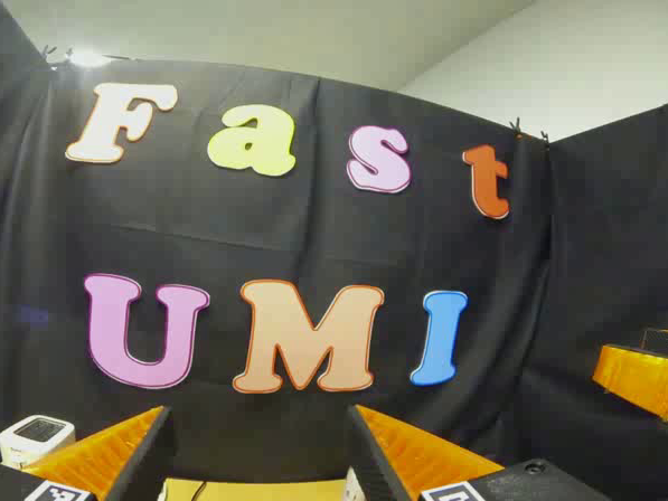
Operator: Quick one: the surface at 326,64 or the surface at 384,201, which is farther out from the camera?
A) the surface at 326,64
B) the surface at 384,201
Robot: A)
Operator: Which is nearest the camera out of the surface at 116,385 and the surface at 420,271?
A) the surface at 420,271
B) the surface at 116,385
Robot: B)
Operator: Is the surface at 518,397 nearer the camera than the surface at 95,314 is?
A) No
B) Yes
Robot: A)
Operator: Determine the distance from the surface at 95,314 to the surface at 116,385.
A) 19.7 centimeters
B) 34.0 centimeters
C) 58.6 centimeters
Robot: A)
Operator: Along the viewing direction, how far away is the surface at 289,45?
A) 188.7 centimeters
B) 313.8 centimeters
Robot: A)
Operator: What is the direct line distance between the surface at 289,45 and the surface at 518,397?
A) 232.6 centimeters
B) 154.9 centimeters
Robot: A)
